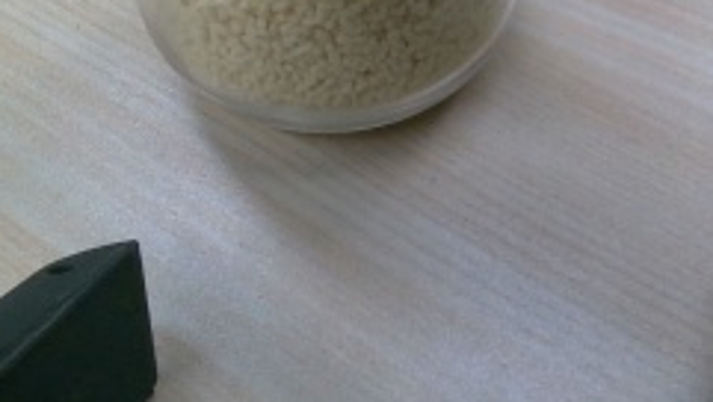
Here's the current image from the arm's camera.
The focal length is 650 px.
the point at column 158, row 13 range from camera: 0.13 m
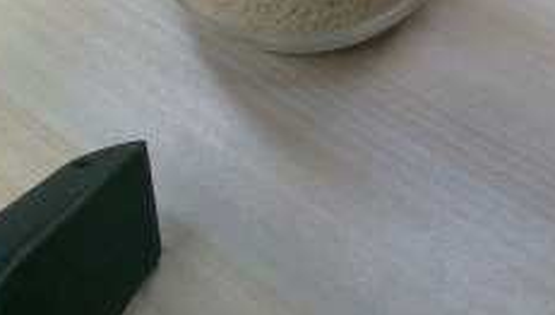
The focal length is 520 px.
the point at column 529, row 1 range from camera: 0.14 m
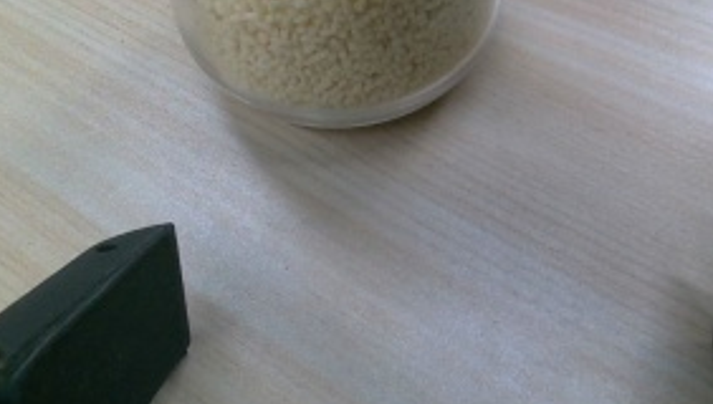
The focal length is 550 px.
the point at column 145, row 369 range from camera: 0.08 m
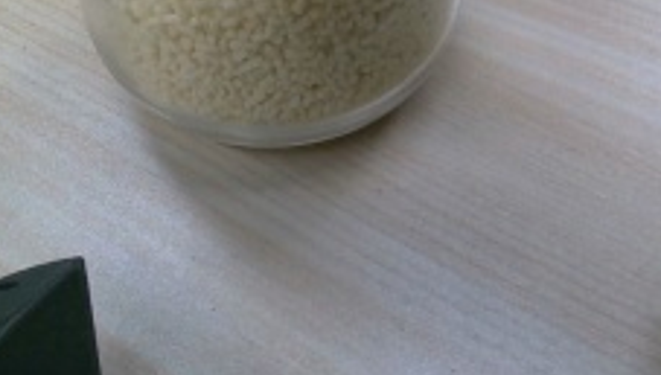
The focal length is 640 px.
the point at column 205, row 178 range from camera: 0.15 m
